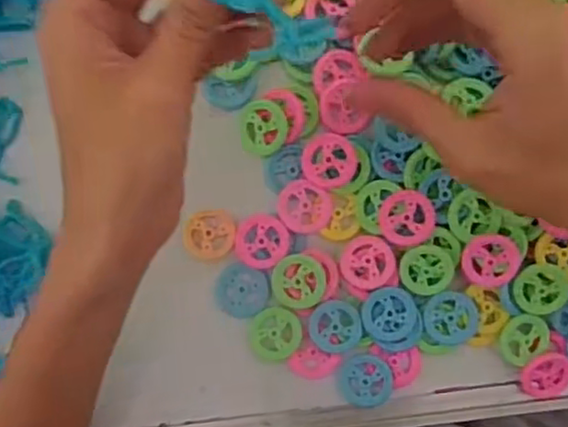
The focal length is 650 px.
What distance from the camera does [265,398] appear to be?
1.545 feet

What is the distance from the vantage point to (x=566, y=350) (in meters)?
0.353

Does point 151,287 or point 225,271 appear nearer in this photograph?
point 225,271

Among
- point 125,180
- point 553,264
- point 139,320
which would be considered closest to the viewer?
point 125,180

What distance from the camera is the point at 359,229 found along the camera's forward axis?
1.189 ft

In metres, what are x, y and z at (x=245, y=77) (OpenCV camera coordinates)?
(-0.020, -0.074, 0.371)

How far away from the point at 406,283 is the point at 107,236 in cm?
17.0

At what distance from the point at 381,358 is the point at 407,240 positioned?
2.66 inches

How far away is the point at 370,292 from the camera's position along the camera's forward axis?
353mm

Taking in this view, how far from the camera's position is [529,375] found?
0.349 meters

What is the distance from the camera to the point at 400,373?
35.8cm

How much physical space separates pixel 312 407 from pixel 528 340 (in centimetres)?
19.2

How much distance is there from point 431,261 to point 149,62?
184 mm

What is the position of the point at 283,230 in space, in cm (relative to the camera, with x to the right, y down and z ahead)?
(0.0, 1.0, 36.2)

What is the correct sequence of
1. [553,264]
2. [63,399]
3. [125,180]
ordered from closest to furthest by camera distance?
1. [125,180]
2. [63,399]
3. [553,264]

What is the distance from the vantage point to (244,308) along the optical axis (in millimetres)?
367

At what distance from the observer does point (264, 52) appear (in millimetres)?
369

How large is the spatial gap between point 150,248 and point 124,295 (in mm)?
28

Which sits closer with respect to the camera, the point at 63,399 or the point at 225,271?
the point at 63,399

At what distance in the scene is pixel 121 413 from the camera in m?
0.408

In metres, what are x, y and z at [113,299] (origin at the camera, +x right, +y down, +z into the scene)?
(-0.074, 0.038, 0.291)

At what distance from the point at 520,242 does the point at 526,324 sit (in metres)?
0.046

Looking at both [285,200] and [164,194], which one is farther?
[285,200]
